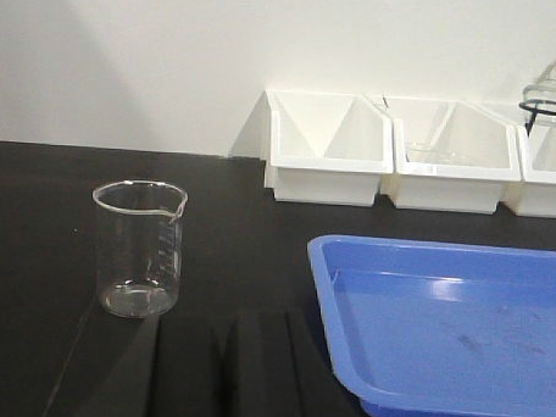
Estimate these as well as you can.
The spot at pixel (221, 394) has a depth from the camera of 9.4 cm.
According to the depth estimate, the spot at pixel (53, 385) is 39.9 cm from the camera.
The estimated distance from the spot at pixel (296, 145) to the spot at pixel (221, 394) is 88.6 cm.
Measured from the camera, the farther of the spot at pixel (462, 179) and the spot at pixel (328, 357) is the spot at pixel (462, 179).
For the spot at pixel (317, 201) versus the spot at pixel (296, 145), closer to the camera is the spot at pixel (317, 201).
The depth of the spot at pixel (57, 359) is 42.8 cm.
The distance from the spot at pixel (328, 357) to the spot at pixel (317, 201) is 36.3 cm.
